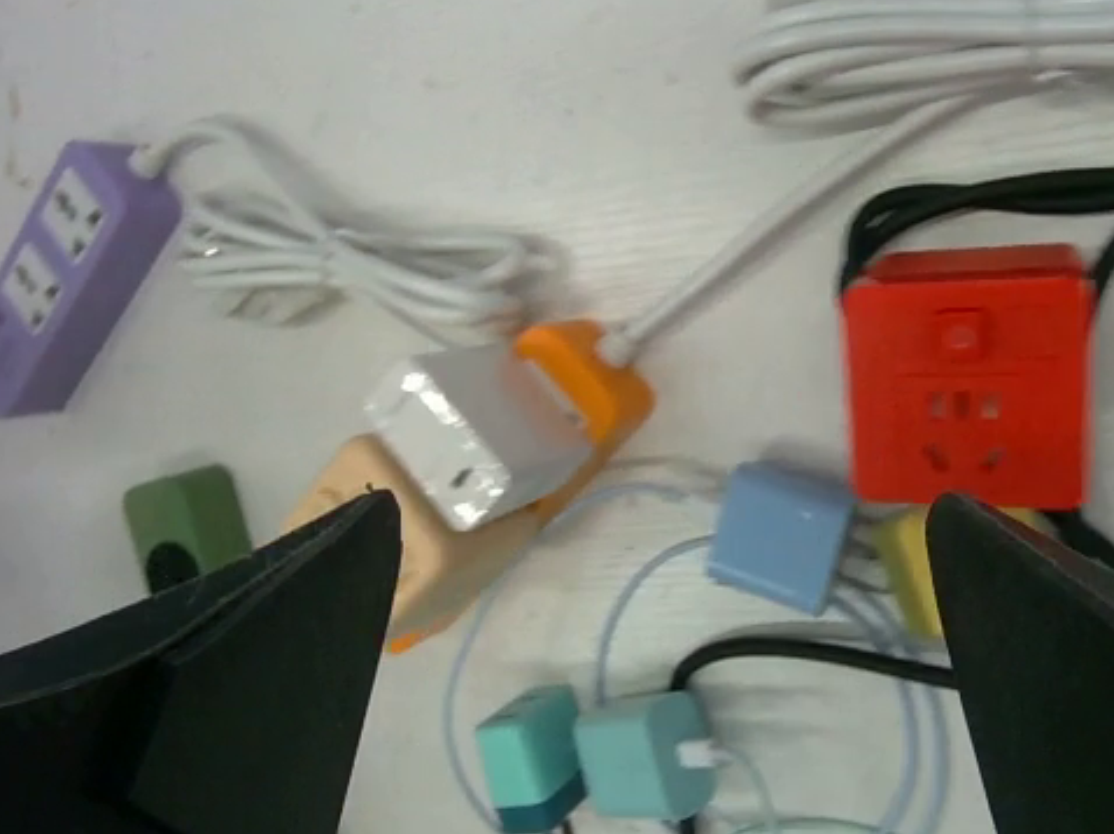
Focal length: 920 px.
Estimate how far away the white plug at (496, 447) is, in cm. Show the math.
Physical size ≈ 5.8 cm
Endpoints: (425, 357), (537, 498)
Size in the image = √((537 - 425)² + (498 - 357)²) = 180 px
Depth = focal length · physical size / size in the image = 920 · 5.8 / 180 = 29.6 cm
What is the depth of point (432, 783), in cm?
42.1
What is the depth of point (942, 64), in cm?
26.1
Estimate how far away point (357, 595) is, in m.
0.131
